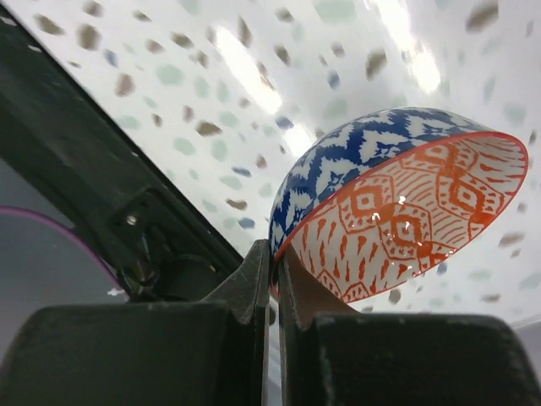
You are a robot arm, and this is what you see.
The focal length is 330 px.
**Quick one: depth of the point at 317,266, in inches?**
7.1in

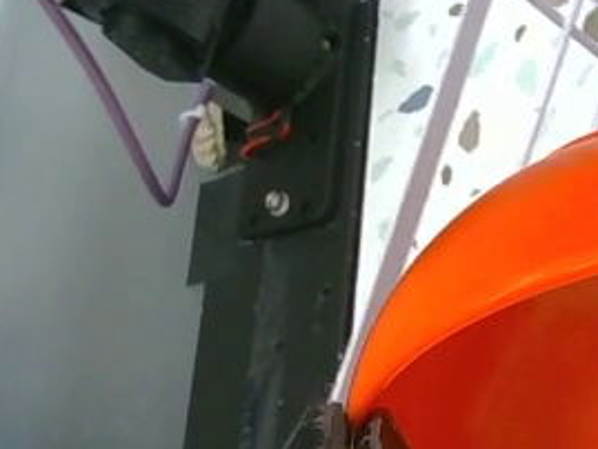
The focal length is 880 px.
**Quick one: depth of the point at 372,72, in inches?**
18.8in

